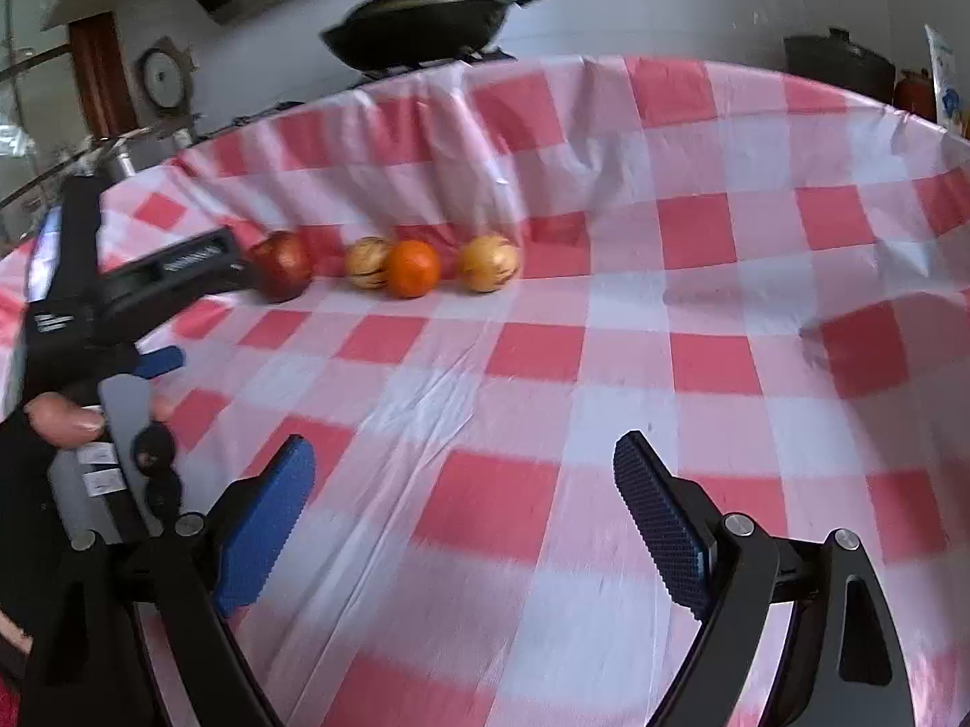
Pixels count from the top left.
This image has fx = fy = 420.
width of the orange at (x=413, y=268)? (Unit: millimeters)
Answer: 42 mm.
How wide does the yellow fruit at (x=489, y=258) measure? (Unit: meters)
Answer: 0.046 m.
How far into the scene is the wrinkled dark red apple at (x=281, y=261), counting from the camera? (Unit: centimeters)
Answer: 34.3 cm.
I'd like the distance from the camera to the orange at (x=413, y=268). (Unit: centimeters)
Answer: 31.0 cm.
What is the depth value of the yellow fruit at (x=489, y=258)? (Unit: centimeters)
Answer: 30.1 cm.
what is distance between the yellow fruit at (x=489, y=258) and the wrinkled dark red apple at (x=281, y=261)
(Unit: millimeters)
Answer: 186 mm.
